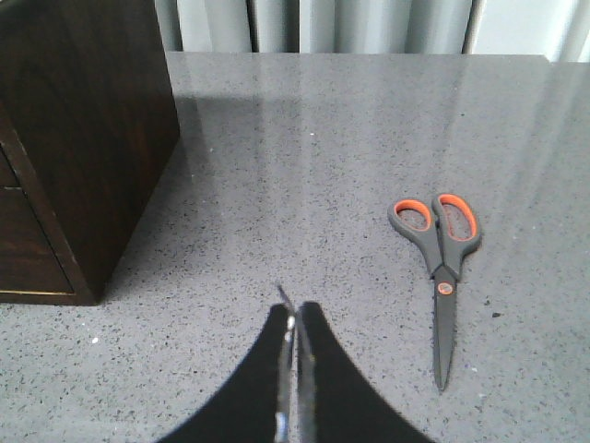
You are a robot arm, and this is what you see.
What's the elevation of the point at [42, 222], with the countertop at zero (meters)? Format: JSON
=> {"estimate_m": 0.088}
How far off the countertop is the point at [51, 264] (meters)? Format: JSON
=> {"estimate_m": 0.048}
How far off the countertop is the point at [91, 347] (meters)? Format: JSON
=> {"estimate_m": 0.000}
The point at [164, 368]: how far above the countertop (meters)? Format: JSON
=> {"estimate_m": 0.000}
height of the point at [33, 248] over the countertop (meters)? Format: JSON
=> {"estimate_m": 0.065}
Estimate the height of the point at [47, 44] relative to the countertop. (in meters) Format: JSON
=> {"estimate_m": 0.179}
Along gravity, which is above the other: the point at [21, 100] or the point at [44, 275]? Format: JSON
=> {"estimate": "point at [21, 100]"}
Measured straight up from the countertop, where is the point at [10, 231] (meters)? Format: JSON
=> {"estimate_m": 0.080}
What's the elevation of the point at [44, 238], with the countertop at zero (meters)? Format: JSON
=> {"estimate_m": 0.074}
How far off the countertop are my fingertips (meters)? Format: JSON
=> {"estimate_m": 0.177}
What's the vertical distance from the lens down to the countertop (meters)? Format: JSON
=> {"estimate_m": 0.279}
